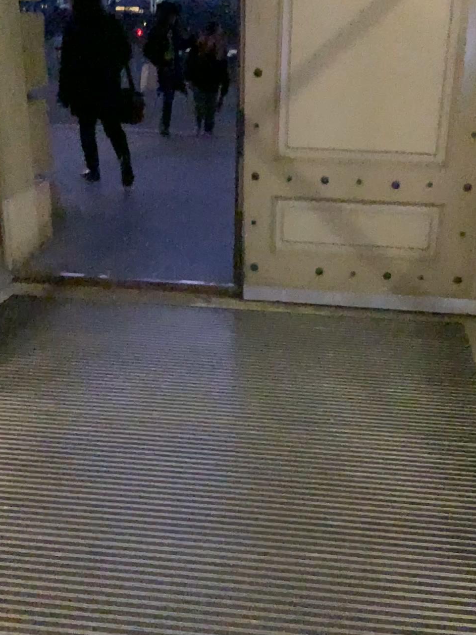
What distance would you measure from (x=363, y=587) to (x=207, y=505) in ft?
2.02

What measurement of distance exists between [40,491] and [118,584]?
56 cm

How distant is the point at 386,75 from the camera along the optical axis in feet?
12.8

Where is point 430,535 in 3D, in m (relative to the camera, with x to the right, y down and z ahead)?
(0.61, 0.69, 2.51)

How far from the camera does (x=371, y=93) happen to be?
3942 mm

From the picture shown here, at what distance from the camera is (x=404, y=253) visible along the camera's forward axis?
13.8ft

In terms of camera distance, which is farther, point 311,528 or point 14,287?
point 14,287

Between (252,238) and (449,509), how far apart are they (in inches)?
83.1

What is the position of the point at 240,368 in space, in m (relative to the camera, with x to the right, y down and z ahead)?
(0.02, 0.23, 3.65)

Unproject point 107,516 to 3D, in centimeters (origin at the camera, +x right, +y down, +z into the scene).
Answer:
(-42, 64, 260)

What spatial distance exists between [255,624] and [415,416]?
1346 millimetres

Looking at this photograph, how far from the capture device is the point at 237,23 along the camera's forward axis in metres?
3.97

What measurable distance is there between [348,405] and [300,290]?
1191 millimetres

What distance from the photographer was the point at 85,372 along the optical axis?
360 centimetres

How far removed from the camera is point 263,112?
4078 mm

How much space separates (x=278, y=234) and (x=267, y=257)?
0.14 metres

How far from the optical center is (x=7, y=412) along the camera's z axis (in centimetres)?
324

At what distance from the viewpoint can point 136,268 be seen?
4.71m

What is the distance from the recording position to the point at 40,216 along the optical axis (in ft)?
16.4
